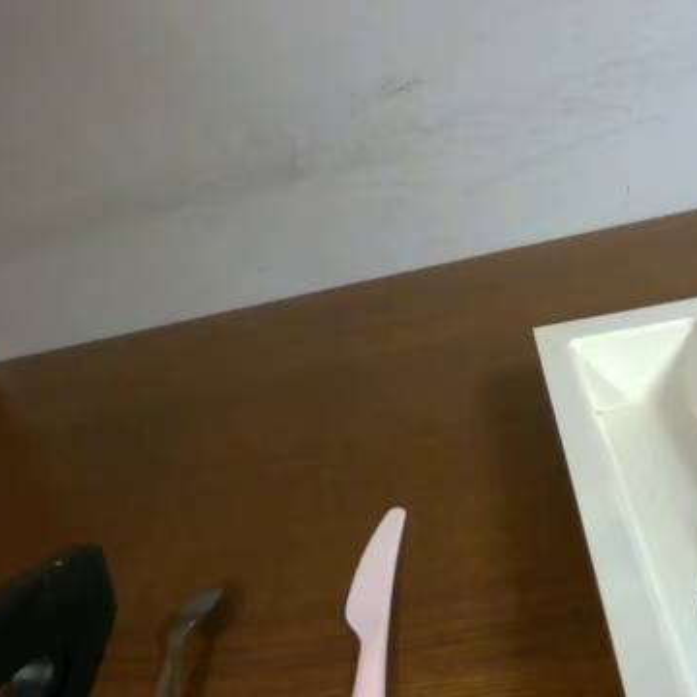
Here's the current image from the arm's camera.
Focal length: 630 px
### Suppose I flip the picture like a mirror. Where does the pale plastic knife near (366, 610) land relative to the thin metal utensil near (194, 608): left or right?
left

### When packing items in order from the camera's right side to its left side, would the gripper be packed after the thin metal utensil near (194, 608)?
no

